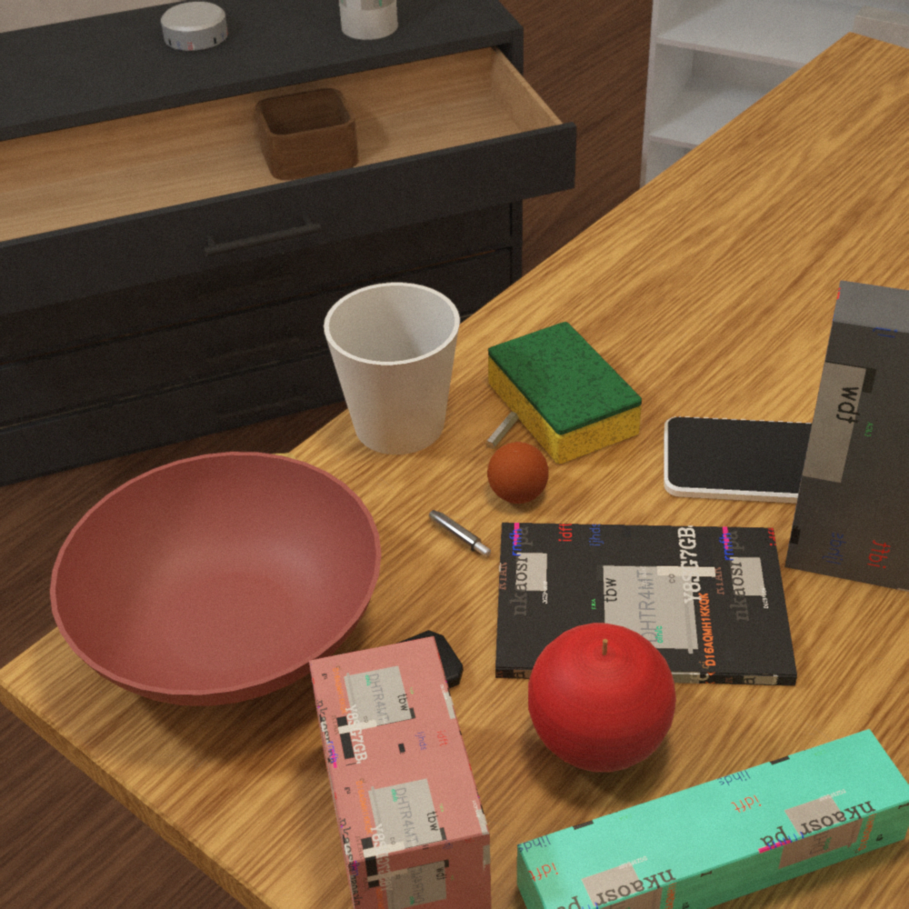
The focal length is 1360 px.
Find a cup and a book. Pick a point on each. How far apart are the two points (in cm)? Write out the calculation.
Cup: at (399, 389), depth: about 87.5 cm
Book: at (650, 592), depth: about 81.6 cm
Gap in the image plane: about 19.7 cm
Depth gap = 87.5 - 81.6 = 5.9 cm
Total distance = sqrt(gap in the image plane^2 + depth gap^2) = sqrt(19.7^2 + 5.9^2) = 20.6 cm
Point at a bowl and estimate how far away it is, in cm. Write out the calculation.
Pixel: (216, 577)
Opposite edges: (51, 598), (380, 559)
Span in pixels = sqrt((380 - 51)^2 + (598 - 559)^2) = 331 px
Real span: about 18.6 cm
Distance = focal length * real span / span in pixels = 1360 * 18.6 / 331 = 76.4 cm
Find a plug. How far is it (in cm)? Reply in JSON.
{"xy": [458, 533], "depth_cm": 85.8}
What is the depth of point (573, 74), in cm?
292.4
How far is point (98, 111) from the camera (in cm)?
170.6
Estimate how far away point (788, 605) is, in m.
0.817
